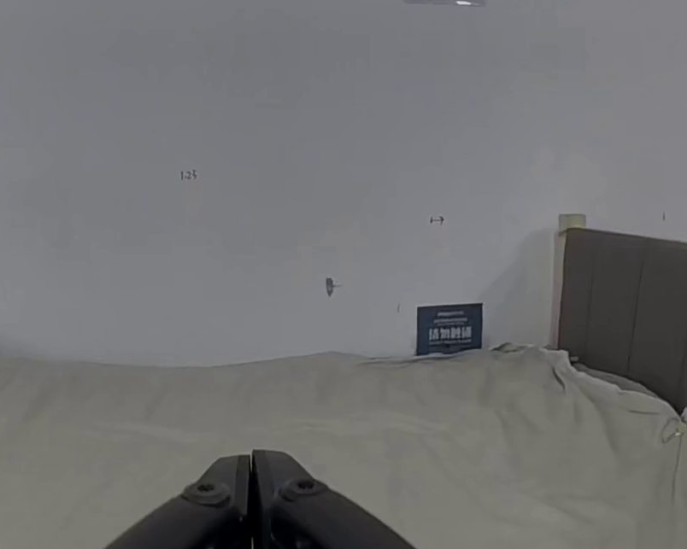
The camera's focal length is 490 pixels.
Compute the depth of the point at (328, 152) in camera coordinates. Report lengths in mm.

The depth is 1140 mm.

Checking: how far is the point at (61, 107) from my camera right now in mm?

The camera is 1038 mm from the point at (61, 107).

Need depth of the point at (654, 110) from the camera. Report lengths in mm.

Roughly 1217 mm.

